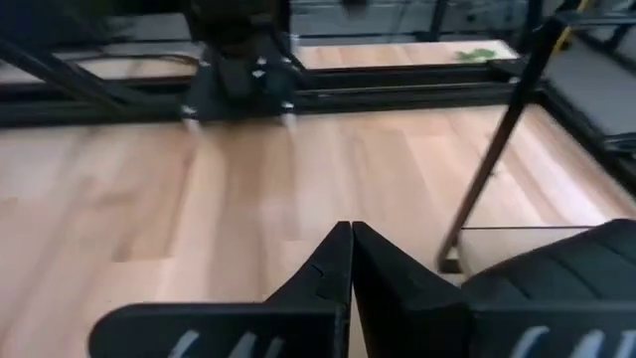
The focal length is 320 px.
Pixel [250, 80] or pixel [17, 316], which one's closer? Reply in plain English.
Pixel [17, 316], by the look of it.
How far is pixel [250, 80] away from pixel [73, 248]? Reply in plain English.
9 inches or so.
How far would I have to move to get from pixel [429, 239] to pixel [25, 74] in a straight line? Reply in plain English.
Close to 22 inches.
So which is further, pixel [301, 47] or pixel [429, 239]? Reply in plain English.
Pixel [301, 47] is the more distant one.
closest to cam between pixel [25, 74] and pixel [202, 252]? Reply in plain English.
Pixel [202, 252], I think.
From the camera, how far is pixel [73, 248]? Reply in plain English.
Depth: 10 inches.
